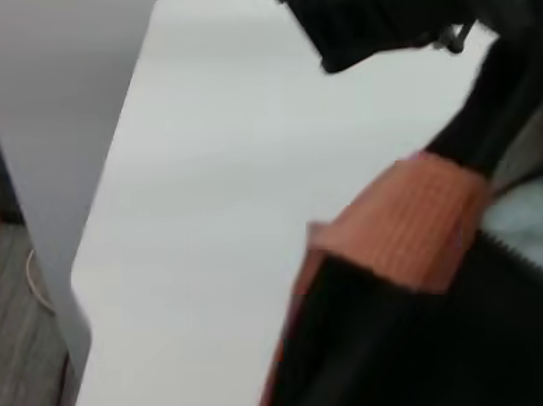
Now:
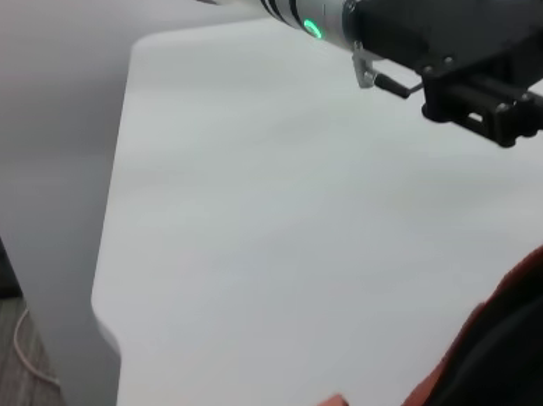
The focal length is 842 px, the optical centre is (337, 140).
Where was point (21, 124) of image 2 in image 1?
[37, 68]
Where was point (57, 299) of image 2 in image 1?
[63, 242]
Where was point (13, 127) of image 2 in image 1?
[29, 70]
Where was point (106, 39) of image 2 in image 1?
out of view
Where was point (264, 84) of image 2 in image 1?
[283, 61]
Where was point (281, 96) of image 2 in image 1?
[298, 77]
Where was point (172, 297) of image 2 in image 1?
[151, 288]
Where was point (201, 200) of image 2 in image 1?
[198, 183]
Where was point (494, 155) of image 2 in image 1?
hidden
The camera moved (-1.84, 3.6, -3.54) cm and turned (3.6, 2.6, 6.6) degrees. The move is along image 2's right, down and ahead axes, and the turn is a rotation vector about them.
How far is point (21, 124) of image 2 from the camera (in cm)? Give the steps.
In image 1: (37, 68)
Lens distortion: small
With the camera's turn undone = (37, 68) rotated by (-3.6, -2.6, -6.6) degrees = (-9, 158)
Disparity in y = 158 - 124 = 34 px
Pixels from centre = 158 - 140 = 18 px
Depth = (focal length * move down - pixels from centre * move ahead) / disparity = (842 * 3.6 - 18 * (-3.54)) / 34 = (3031.2 - (-63.72)) / 34 = 3094.92 / 34 = 91.0 cm
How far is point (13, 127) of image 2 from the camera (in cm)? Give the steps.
In image 1: (29, 70)
Lens distortion: small
With the camera's turn undone = (29, 70) rotated by (-3.6, -2.6, -6.6) degrees = (-17, 161)
Disparity in y = 161 - 127 = 34 px
Pixels from centre = 161 - 140 = 21 px
Depth = (focal length * move down - pixels from centre * move ahead) / disparity = (842 * 3.6 - 21 * (-3.54)) / 34 = (3031.2 - (-74.34)) / 34 = 3105.54 / 34 = 91.3 cm
